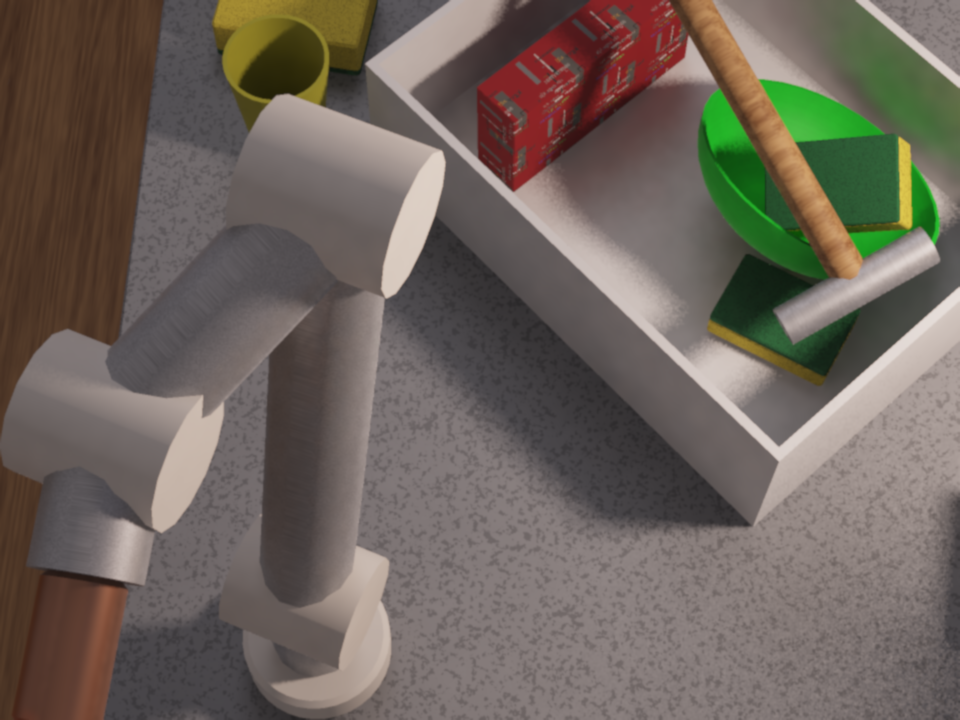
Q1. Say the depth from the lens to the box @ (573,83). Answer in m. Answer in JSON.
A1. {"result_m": 1.35}

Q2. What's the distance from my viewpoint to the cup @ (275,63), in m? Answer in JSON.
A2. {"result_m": 1.39}

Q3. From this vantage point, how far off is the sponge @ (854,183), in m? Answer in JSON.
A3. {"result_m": 1.30}

